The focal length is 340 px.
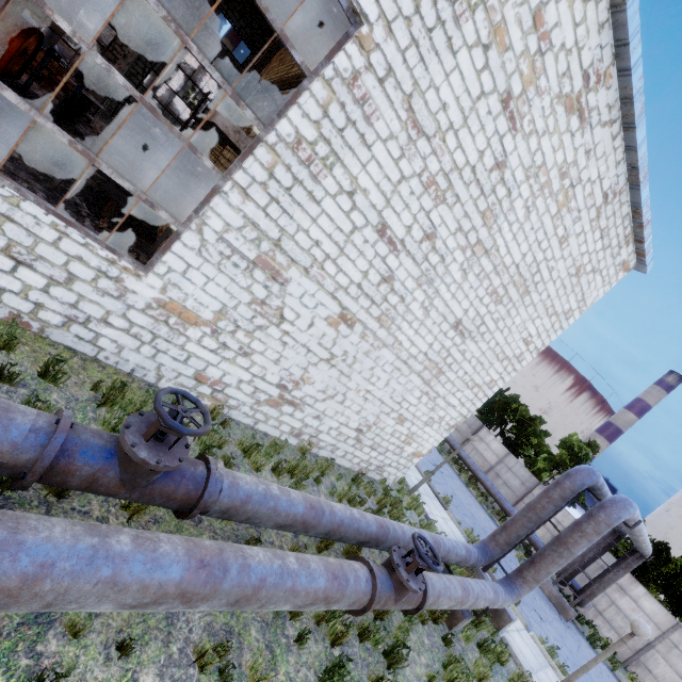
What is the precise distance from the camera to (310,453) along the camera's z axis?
9578 mm

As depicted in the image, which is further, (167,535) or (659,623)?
(659,623)

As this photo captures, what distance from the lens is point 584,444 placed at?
2611 centimetres

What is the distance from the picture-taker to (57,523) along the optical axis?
2562mm

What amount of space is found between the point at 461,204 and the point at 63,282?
293 inches

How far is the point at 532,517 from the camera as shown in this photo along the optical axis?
984 cm

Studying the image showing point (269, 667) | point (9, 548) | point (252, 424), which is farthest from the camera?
point (252, 424)

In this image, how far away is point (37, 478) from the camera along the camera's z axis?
292 centimetres

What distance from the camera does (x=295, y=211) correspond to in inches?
238

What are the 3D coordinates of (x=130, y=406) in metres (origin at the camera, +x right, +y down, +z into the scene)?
(-3.53, 1.10, 5.72)

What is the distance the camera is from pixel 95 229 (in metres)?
8.91

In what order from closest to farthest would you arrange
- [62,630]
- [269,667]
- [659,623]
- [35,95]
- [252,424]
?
[62,630]
[269,667]
[252,424]
[35,95]
[659,623]

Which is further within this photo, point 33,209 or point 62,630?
point 33,209

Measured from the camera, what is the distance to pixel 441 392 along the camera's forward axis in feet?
34.7

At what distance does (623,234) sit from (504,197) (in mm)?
5137

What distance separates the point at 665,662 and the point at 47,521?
28.1 meters

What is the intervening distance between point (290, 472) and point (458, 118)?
8.04 metres

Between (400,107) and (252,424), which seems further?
(252,424)

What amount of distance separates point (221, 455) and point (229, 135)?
592cm

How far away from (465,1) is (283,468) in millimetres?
8943

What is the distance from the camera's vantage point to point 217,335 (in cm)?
670

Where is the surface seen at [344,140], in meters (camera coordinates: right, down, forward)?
(0.06, -3.38, 5.73)

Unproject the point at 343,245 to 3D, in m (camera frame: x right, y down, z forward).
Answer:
(0.05, -1.88, 6.73)
